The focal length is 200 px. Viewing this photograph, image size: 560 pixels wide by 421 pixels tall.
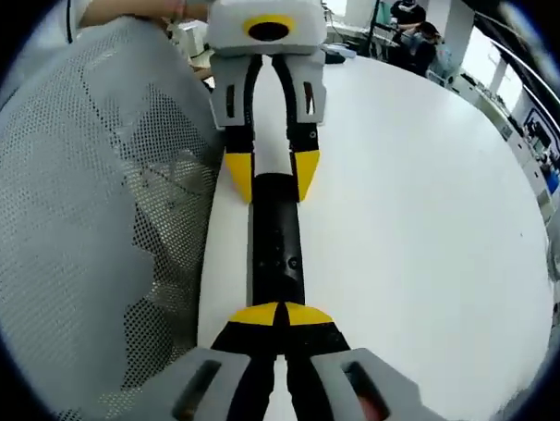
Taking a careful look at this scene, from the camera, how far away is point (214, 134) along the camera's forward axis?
9.21 inches

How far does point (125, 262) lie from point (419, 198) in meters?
0.296

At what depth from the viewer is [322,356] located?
0.053m

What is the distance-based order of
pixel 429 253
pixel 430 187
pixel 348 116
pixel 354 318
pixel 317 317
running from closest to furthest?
pixel 317 317, pixel 354 318, pixel 429 253, pixel 430 187, pixel 348 116

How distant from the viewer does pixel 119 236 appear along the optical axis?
0.352 ft

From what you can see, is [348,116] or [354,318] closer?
[354,318]

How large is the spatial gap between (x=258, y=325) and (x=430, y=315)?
166 millimetres

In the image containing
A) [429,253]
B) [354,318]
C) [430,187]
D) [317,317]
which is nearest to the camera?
[317,317]

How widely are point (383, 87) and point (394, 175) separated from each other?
0.309 metres

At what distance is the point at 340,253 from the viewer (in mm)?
157

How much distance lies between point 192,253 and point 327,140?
0.202 m

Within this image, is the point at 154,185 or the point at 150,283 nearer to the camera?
the point at 150,283

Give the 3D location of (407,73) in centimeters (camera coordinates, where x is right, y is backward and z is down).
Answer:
(48.2, -47.9, -52.3)

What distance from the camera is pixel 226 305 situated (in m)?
0.134

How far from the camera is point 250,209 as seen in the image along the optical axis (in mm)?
176

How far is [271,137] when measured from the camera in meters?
0.229

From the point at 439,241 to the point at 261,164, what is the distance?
21.9 cm

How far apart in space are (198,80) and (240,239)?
20.5 centimetres

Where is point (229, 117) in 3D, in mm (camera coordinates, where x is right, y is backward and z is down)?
(-39, -136, -72)

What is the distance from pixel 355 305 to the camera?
135 millimetres

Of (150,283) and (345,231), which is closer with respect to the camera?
(150,283)

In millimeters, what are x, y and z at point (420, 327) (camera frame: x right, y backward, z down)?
(128, -119, 106)

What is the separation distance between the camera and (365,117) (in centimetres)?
26.5
